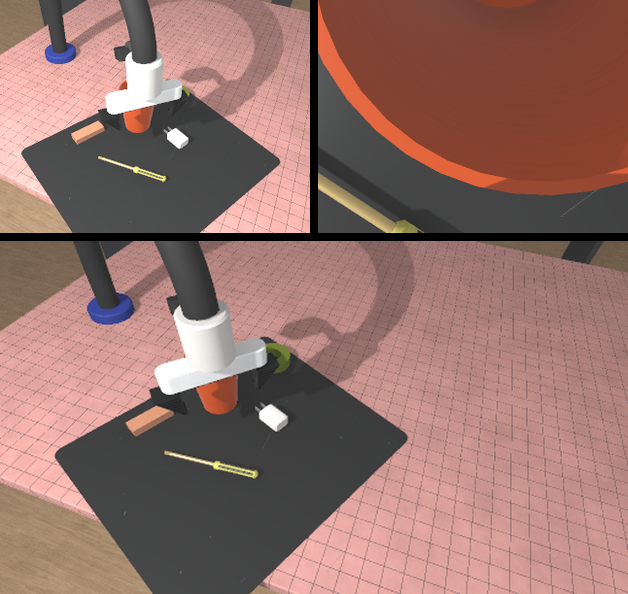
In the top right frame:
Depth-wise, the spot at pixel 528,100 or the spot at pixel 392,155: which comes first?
the spot at pixel 528,100

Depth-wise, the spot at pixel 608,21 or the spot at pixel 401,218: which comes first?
the spot at pixel 608,21

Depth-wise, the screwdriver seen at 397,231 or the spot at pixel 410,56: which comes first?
the spot at pixel 410,56

